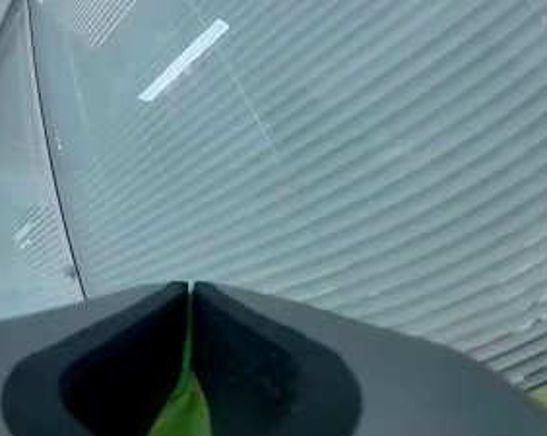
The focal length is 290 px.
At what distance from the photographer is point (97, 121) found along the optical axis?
51.7 cm

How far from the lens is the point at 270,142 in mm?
384

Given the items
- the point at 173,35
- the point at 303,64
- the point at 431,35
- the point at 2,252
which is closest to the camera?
the point at 431,35

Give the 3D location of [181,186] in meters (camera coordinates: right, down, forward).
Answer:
(-0.146, -0.047, 0.454)

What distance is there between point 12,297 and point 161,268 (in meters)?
0.86

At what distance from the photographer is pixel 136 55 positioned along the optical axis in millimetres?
449

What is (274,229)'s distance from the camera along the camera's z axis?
0.40 metres

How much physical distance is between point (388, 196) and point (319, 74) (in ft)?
0.55

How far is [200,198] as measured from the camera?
443mm

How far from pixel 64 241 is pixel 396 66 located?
2.430 feet

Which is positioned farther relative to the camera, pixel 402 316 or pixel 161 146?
pixel 161 146

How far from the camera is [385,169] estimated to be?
0.34m

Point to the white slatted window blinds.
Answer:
(437, 128)

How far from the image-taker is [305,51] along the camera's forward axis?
13.42 inches

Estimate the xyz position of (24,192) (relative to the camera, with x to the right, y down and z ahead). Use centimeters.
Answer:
(-75.9, -3.8, 69.7)

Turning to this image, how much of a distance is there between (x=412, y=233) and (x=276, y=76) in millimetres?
253

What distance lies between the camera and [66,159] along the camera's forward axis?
0.58 meters

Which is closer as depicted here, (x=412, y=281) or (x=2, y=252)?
(x=412, y=281)
